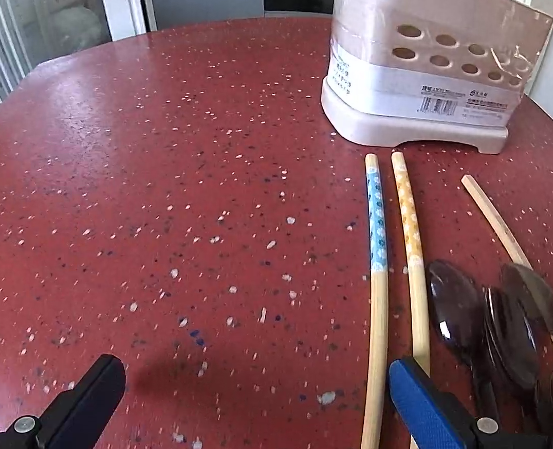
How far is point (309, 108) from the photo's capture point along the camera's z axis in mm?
231

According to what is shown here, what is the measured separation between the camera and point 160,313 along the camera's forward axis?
124mm

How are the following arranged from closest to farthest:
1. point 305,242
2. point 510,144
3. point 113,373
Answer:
point 113,373 < point 305,242 < point 510,144

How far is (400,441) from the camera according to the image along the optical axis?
0.091 meters

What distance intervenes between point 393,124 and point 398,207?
60mm

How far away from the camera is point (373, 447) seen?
3.43 inches

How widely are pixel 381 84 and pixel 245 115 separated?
0.324 feet

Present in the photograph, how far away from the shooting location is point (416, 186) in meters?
0.179

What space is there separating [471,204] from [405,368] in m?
0.126

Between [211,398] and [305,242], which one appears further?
[305,242]

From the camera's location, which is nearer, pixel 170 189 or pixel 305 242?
pixel 305 242

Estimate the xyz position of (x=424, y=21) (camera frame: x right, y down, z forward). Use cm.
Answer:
(8.1, -11.3, 13.3)

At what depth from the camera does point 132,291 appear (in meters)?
0.130

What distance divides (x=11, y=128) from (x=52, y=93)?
0.071 m

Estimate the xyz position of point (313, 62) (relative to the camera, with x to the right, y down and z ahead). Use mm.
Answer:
(39, -168, 297)

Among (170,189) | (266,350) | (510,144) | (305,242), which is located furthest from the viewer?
(510,144)

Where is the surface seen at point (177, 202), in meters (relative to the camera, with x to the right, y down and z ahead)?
(-0.053, -0.012, 0.165)

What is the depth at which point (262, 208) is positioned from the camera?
16.3cm

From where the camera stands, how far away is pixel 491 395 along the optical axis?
9.8cm

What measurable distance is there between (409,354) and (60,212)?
0.666ft

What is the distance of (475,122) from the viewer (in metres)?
0.190

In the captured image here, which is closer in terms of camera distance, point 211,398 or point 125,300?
point 211,398

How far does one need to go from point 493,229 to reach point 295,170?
126mm
